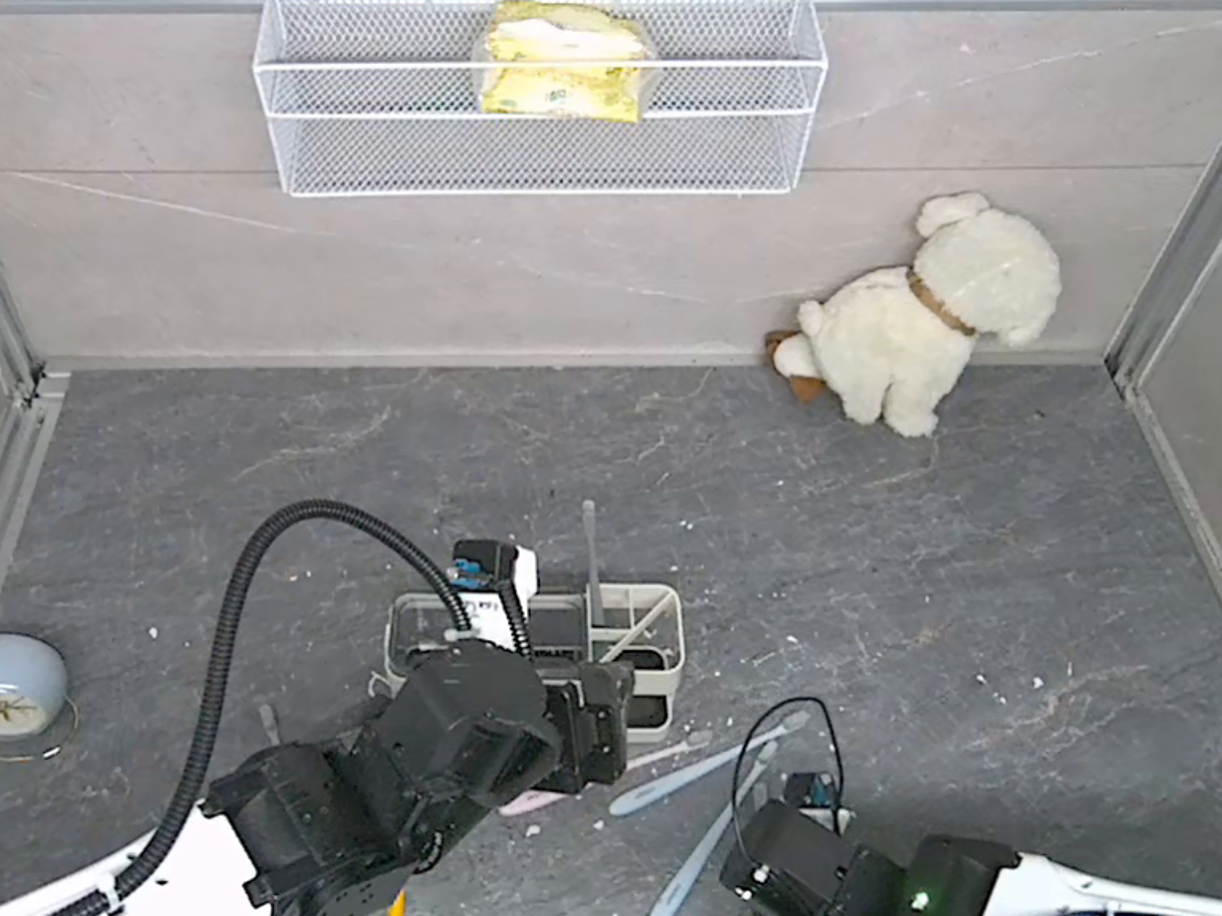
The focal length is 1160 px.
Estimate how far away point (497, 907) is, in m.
0.876
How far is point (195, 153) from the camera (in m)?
1.070
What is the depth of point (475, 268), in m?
1.178
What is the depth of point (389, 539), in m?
0.631
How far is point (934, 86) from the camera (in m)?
1.021
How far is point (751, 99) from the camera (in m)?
0.907
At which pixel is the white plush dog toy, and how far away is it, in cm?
(894, 343), 111.3 cm
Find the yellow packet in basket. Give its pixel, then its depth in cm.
(548, 54), 89.1 cm
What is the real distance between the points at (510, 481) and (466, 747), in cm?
60.0
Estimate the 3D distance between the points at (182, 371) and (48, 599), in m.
0.299
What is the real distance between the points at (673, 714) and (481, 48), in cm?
55.3
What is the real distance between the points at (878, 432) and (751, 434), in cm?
12.7
